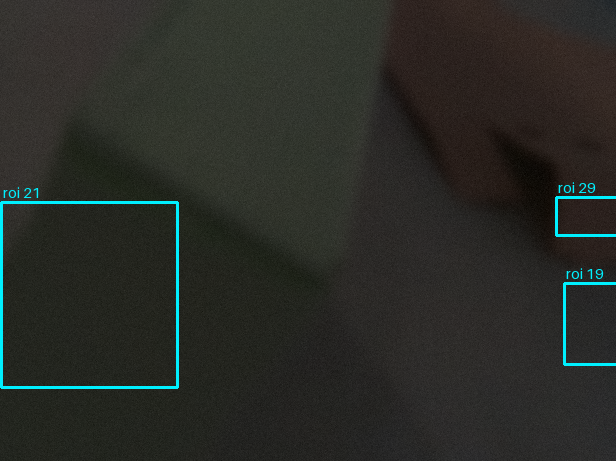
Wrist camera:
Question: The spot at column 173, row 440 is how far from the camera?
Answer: Roughly 12.0 centimeters.

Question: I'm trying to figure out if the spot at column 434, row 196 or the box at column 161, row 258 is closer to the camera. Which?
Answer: The box at column 161, row 258.

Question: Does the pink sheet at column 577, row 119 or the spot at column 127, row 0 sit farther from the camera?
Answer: The pink sheet at column 577, row 119.

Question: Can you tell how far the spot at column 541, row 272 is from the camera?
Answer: Roughly 34.4 centimeters.

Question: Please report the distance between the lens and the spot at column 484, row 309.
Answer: Roughly 30.3 centimeters.

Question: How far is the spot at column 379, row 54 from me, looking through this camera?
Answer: Roughly 15.2 centimeters.

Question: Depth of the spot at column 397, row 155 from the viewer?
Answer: Roughly 34.9 centimeters.

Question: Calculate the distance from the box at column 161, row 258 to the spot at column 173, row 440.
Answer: Roughly 3.5 centimeters.

